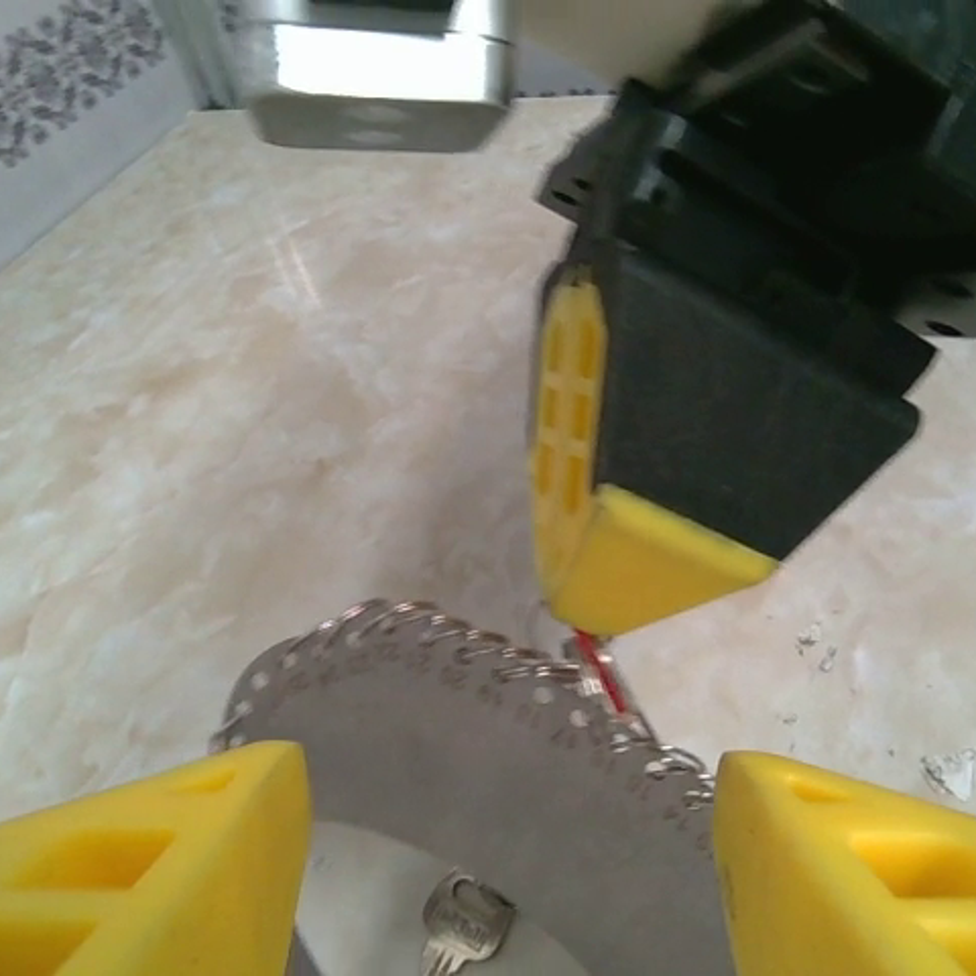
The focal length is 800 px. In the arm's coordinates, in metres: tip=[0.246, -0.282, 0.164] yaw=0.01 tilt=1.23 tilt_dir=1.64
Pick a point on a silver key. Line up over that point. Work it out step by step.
Silver key: pixel (466, 934)
Spot straight below the gripper: below the picture
Offset right in the picture: about -0.038 m
Offset up in the picture: about 0.025 m
Picture right, in the arm's axes = (cos(yaw), sin(yaw)) = (cos(0.01), sin(0.01)) = (1.000, 0.010)
Picture up, in the arm's axes = (-sin(yaw), cos(yaw)) = (-0.010, 1.000)
Move = offset right * picture right + offset up * picture up = -0.038 * (1.000, 0.010) + 0.025 * (-0.010, 1.000) = (-0.038, 0.025) m
Target = tip + move = (0.246, -0.282) + (-0.038, 0.025) = (0.208, -0.257) m
Length of the move = sqrt((-0.038)^2 + 0.025^2) = 0.045 m
Lined up already (within 0.02 m)? 0.045 >= 0.02, so no
